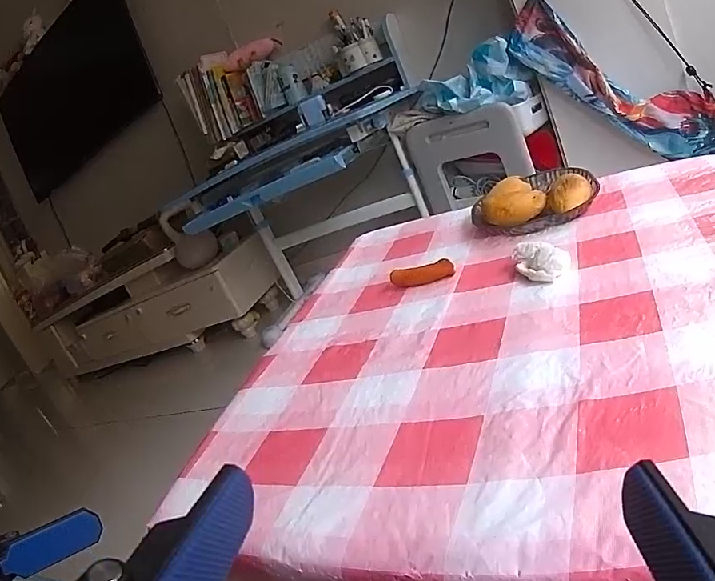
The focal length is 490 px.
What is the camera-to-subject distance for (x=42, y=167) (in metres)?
2.242

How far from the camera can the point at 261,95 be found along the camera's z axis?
5.249ft

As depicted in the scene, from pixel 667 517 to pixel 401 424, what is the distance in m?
0.234

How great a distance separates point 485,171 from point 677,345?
1160 mm

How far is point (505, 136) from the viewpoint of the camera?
1.207 m

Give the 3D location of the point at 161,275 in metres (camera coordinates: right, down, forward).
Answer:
(-0.789, -0.072, 1.874)

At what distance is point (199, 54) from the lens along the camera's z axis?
1.712 m

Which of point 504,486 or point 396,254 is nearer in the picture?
point 504,486

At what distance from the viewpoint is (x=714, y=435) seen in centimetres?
17.7

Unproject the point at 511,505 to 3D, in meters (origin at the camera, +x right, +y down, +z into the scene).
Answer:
(0.070, 0.100, 0.207)

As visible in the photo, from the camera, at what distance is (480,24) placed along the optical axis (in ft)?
4.433

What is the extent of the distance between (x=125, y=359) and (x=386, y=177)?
58.97 inches

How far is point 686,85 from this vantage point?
39.73 inches

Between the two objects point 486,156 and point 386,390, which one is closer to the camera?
point 386,390

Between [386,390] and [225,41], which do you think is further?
[225,41]

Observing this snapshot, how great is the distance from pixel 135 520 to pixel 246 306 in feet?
2.825
